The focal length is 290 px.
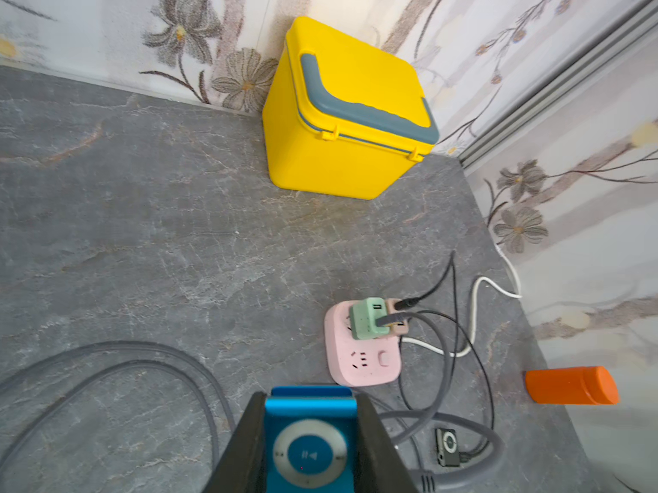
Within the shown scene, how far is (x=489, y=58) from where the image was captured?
1.840 ft

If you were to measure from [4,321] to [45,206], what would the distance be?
109 mm

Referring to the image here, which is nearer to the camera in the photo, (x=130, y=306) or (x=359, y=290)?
(x=130, y=306)

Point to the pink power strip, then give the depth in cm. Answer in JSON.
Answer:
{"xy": [362, 361], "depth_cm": 36.2}

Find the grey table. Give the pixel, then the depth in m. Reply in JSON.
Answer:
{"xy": [68, 215], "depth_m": 0.280}

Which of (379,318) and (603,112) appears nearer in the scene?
(379,318)

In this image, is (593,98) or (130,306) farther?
(593,98)

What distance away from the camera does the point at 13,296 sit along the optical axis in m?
0.236

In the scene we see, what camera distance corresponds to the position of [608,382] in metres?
0.487

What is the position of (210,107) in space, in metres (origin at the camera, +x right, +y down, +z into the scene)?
(-0.191, -0.209, 0.446)

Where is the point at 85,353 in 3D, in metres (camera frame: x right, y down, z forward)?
(-0.224, 0.092, 0.248)

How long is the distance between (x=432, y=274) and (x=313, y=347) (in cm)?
28.1

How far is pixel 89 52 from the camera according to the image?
348 mm

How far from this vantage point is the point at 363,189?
0.488 m

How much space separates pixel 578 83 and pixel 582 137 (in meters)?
0.103

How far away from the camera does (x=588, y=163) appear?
2.055ft

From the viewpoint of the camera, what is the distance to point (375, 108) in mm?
357

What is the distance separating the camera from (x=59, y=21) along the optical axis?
0.312 meters

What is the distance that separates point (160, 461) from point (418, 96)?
51.0 cm
